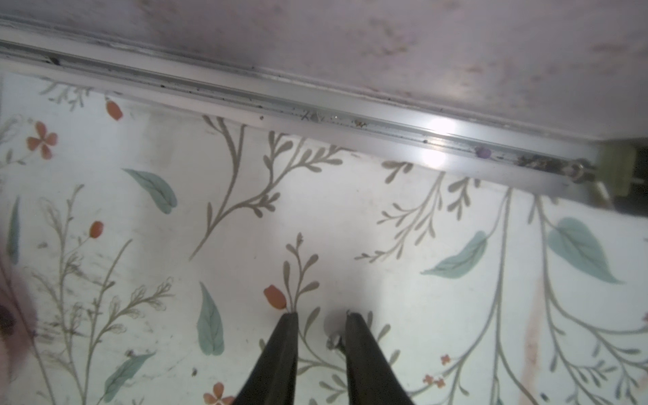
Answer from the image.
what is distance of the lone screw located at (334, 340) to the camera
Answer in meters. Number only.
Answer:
0.100
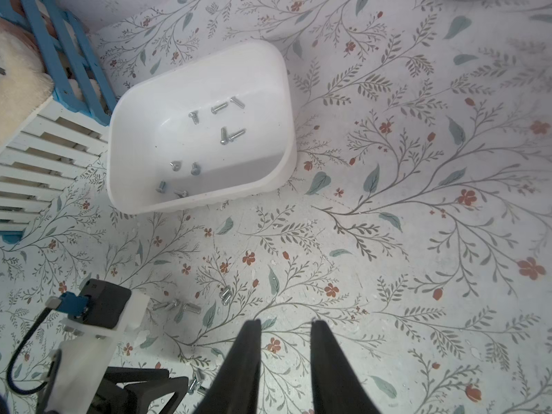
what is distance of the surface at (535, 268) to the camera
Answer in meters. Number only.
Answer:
0.203
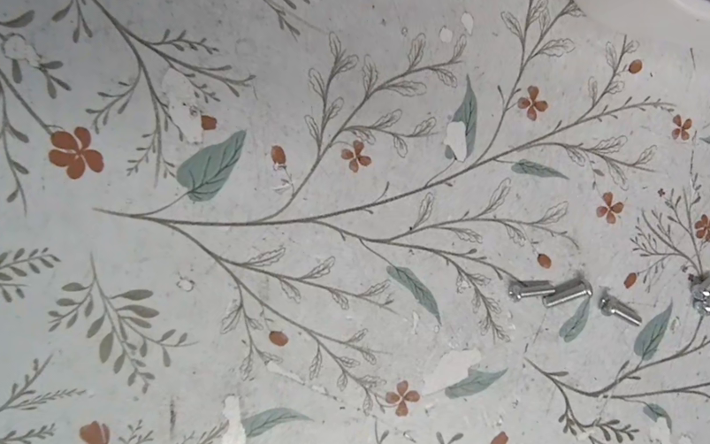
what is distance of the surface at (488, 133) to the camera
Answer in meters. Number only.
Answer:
0.267
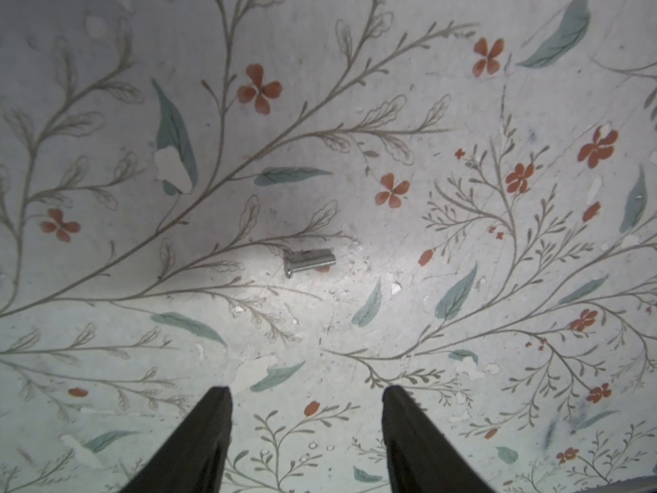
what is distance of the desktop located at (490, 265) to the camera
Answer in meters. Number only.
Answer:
0.139
